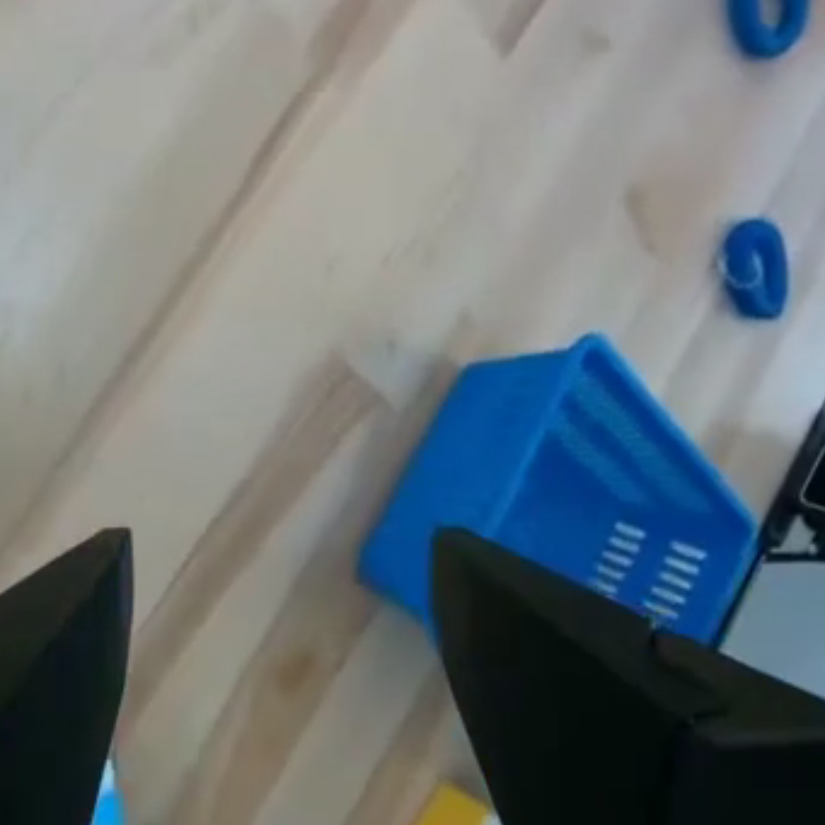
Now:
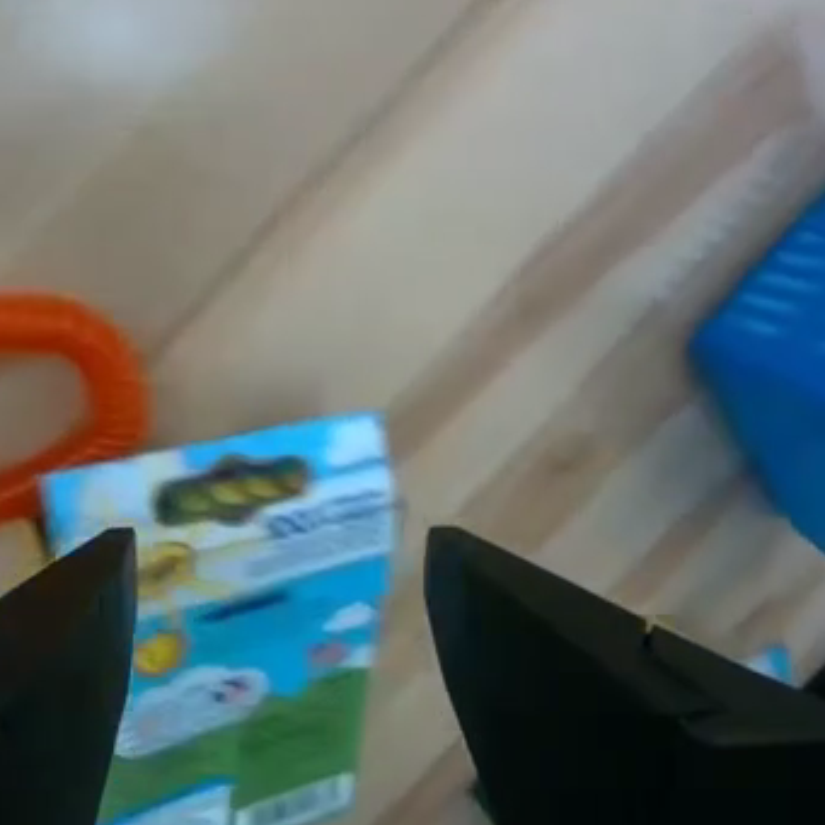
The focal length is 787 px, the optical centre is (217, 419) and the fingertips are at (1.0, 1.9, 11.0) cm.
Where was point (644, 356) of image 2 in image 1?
[325, 582]
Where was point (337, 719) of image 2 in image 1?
out of view
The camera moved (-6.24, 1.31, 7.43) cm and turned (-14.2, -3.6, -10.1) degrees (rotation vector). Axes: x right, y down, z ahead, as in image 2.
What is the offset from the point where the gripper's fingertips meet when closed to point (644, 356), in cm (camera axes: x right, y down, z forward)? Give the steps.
In image 1: (325, 582)
Lens distortion: small
Corrected for the turn = (325, 582) rotated by (14.2, 3.6, 10.1) degrees = (360, 407)
Parallax in x = 360 - 644 = -284 px
Pixels from centre = 360 - 217 = 143 px
Depth = (focal length × move right - pixels from centre × move ahead) / parallax = (787 × (-6.24) - 143 × 7.43) / (-284) = (-4910.88 - 1062.49) / (-284) = -5973.37 / (-284) = 21.0 cm
Right of the camera = (x - centre x) × depth / focal length = (644 - 217) × 21.0 / 787 = 11.4 cm
Down from the camera = (y - centre y) × depth / focal length = (356 - 419) × 21.0 / 787 = -1.7 cm
From the fingertips = (right, down, depth) - fingertips = (11.4, -1.7, 21.0) - (1.0, 1.9, 11.0) = (10.4, -3.6, 10.0) cm
Would closing now pinch that exact spot? no
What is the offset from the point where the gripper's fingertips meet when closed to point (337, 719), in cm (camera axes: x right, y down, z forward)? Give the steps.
In image 1: out of view, so can't triangulate
Depth ≈ 17.3 cm
Right of the camera = (x - centre x) × depth / focal length = (337 - 217) × 17.3 / 787 = 2.6 cm
Down from the camera = (y - centre y) × depth / focal length = (719 - 419) × 17.3 / 787 = 6.6 cm
From the fingertips = (right, down, depth) - fingertips = (2.6, 6.6, 17.3) - (1.0, 1.9, 11.0) = (1.6, 4.7, 6.3) cm
Would closing now pinch that exact spot? no
